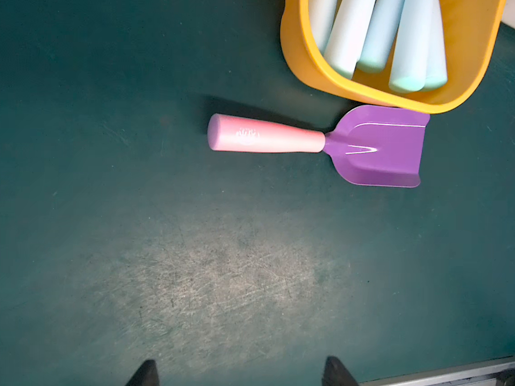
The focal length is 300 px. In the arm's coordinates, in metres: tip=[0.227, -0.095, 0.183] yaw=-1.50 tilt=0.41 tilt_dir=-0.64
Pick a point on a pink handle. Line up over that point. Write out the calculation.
Pink handle: at (233, 133)
Where the gripper would land: (187, 211)
Offset right in the picture ≈ 0.032 m
Offset up in the picture ≈ 0.062 m
Picture right, in the arm's axes = (cos(yaw), sin(yaw)) = (cos(-1.50), sin(-1.50)) = (0.071, -0.997)
Picture up, in the arm's axes = (-sin(yaw), cos(yaw)) = (0.997, 0.071)
Move = offset right × picture right + offset up × picture up = 0.032 × (0.071, -0.997) + 0.062 × (0.997, 0.071) = (0.064, -0.028) m
Goal = tip + move = (0.227, -0.095) + (0.064, -0.028) = (0.291, -0.123) m
Distance to move = √(0.064² + (-0.028)²) = 0.070 m
Lined up already (within 0.02 m)? 0.070 ≥ 0.02, so no
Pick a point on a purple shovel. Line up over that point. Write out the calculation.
Purple shovel: at (374, 144)
Where the gripper would land: (187, 211)
Offset right in the picture ≈ 0.173 m
Offset up in the picture ≈ 0.051 m
Picture right, in the arm's axes = (cos(yaw), sin(yaw)) = (cos(-1.50), sin(-1.50)) = (0.071, -0.997)
Picture up, in the arm's axes = (-sin(yaw), cos(yaw)) = (0.997, 0.071)
Move = offset right × picture right + offset up × picture up = 0.173 × (0.071, -0.997) + 0.051 × (0.997, 0.071) = (0.063, -0.169) m
Goal = tip + move = (0.227, -0.095) + (0.063, -0.169) = (0.290, -0.264) m
Distance to move = √(0.063² + (-0.169)²) = 0.180 m
Lined up already (within 0.02 m)? 0.180 ≥ 0.02, so no
